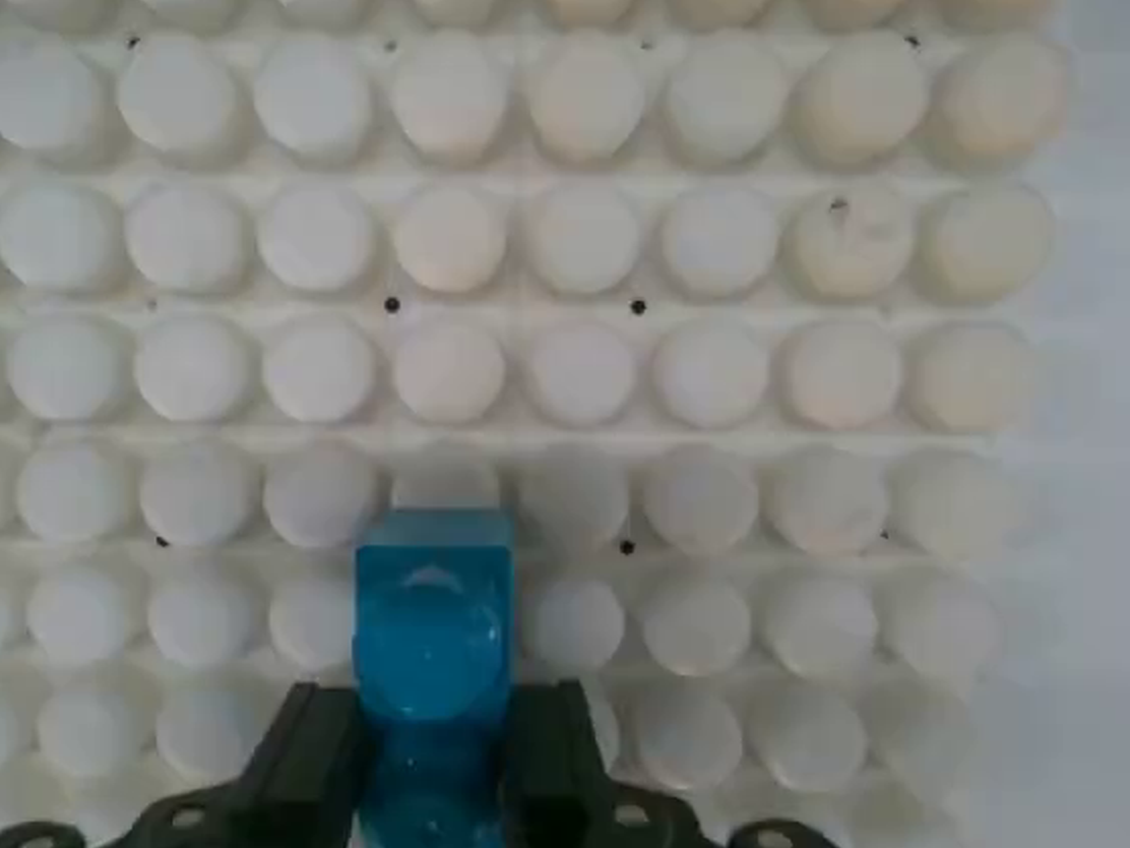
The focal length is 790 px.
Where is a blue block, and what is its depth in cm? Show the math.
Position in the image: (431, 645)
Edges: (370, 729), (500, 729)
Size in pixels = 500 - 370 = 130 px
True size ≈ 2.2 cm
Depth = focal length · true size / size in pixels = 790 · 2.2 / 130 = 13.4 cm
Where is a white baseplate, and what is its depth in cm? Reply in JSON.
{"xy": [706, 238], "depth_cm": 18.1}
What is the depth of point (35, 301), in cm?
19.7
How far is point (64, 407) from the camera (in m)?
0.191
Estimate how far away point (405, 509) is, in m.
0.181
